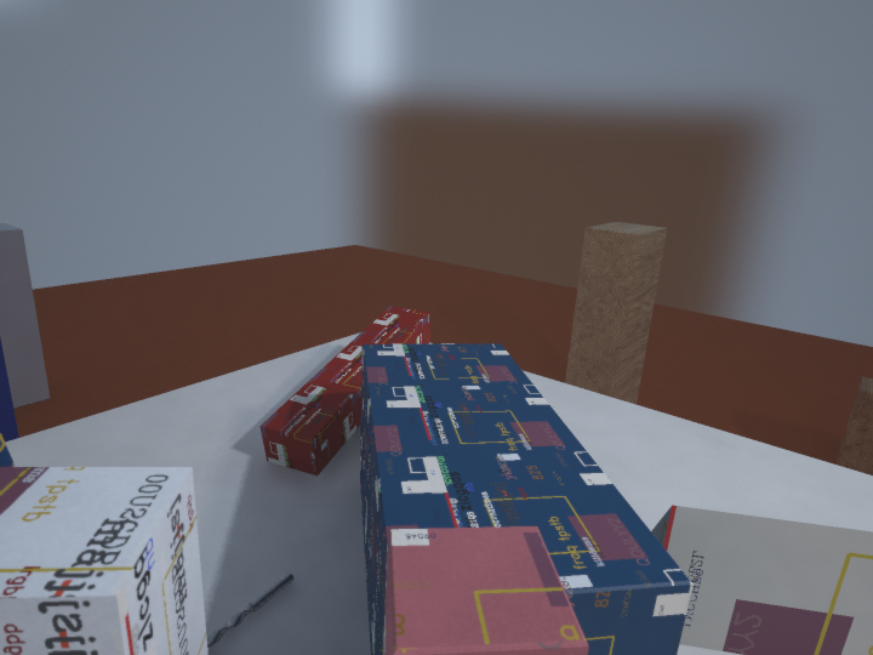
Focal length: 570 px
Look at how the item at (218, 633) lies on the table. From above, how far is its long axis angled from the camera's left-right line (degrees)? 59°
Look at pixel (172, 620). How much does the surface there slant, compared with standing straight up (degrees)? 0°
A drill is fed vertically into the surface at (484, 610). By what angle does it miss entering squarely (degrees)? 0°
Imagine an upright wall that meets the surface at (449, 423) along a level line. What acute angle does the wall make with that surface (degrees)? 90°
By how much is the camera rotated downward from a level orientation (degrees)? 18°
